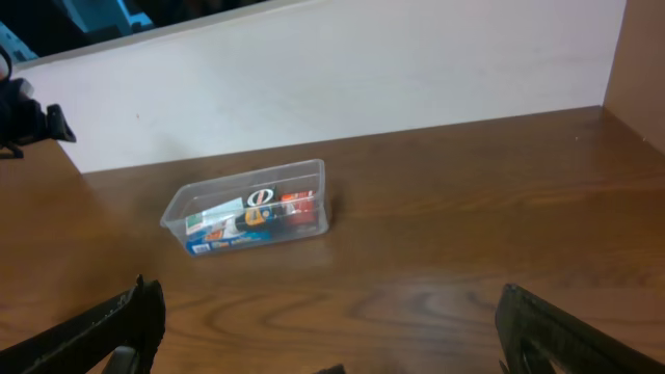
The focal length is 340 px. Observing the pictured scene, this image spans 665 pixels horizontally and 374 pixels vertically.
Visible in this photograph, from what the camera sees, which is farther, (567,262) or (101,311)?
(567,262)

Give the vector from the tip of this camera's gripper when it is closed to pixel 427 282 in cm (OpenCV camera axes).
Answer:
(14.7, 11.0, 40.9)

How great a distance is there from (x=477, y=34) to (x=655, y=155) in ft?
1.351

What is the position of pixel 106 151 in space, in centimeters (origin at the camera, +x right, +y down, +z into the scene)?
(-74.2, -11.4, 111.3)

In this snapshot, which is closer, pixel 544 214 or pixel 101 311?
pixel 101 311

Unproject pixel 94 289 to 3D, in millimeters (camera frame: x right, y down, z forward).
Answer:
(-468, 207, 664)

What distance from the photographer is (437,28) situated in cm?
75.6

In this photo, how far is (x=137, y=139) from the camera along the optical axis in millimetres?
1064

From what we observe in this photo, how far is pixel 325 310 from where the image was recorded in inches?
19.87

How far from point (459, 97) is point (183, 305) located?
766 millimetres

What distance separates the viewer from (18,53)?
100.0 centimetres

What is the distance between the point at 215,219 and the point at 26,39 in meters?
0.894

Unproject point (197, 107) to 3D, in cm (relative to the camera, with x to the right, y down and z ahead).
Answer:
(-37.7, -22.4, 96.5)

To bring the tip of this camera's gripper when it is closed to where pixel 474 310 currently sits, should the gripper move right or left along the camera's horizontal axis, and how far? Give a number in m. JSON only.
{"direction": "right", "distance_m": 0.195}

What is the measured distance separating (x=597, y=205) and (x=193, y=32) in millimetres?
930

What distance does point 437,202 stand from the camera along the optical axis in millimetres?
644

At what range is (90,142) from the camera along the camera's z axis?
3.612ft

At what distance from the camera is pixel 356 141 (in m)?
0.916

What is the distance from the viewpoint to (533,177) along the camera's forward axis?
25.10 inches

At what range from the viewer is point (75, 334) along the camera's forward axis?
64 millimetres

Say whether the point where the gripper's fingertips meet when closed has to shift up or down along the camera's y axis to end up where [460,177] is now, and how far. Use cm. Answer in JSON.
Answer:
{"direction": "up", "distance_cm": 5.2}

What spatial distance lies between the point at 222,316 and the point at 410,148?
0.558 meters

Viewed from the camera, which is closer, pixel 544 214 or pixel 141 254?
pixel 544 214

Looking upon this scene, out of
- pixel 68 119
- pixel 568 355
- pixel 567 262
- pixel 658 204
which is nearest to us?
pixel 568 355

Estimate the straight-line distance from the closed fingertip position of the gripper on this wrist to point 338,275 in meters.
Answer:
0.472

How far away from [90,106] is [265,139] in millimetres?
545

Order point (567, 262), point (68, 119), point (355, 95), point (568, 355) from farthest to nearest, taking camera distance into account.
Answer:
point (68, 119) > point (355, 95) > point (567, 262) > point (568, 355)
